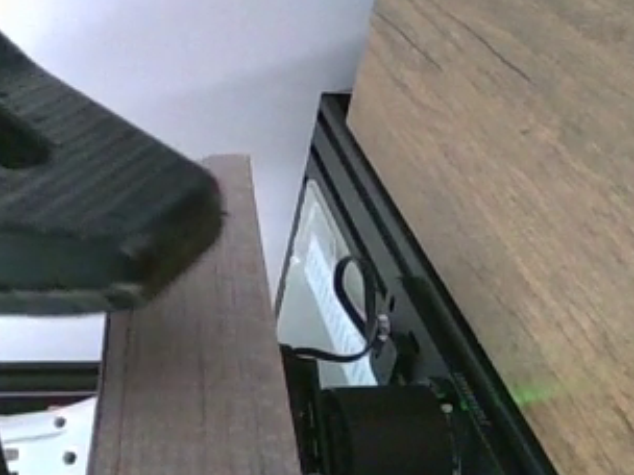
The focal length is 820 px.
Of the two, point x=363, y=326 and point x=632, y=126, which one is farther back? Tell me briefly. Between point x=363, y=326 and point x=632, y=126, the more distant from the lens is point x=363, y=326.
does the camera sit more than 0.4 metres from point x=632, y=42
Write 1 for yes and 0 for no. 0
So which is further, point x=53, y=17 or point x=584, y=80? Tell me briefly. Of point x=53, y=17 and point x=584, y=80, the one with the larger depth is point x=53, y=17.
